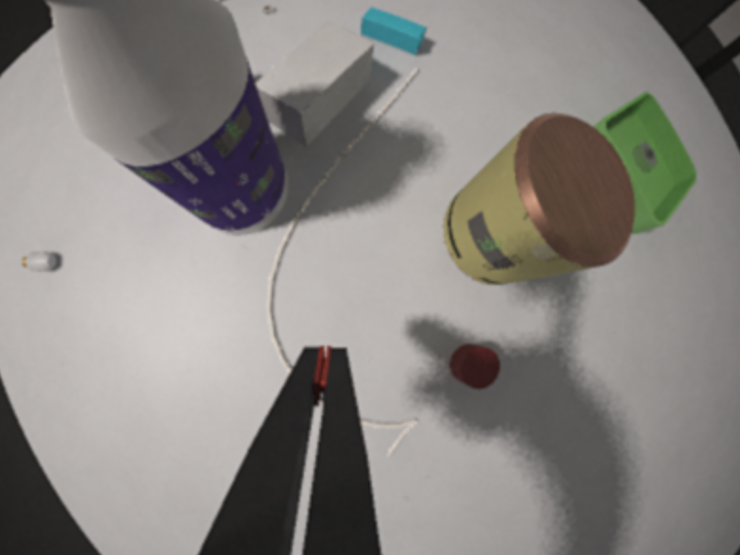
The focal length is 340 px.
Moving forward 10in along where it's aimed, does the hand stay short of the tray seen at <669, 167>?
no
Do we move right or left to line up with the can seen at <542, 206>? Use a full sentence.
Compared with the jaws, the can seen at <542, 206> is off to the right.
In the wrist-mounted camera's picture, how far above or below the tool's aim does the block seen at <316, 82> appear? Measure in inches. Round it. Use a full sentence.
Measured in the wrist cam image, the block seen at <316, 82>'s vertical distance from the end effector's aim line is 5in up.
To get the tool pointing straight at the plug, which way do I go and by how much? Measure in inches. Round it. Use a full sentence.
Along its own axes, the gripper should go toward the plug by 10in left and 1in up.
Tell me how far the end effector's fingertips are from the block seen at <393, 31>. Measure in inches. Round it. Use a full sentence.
The distance from the fingertips to the block seen at <393, 31> is 10in.
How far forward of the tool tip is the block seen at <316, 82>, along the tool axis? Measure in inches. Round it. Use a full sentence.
The approach depth from the fingertips to the block seen at <316, 82> is about 4in.
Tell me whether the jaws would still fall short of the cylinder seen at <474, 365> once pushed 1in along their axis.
yes
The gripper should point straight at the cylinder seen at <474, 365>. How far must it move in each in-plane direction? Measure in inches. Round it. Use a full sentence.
To point right at the cylinder seen at <474, 365>, I need to shift 3in right and 2in down.
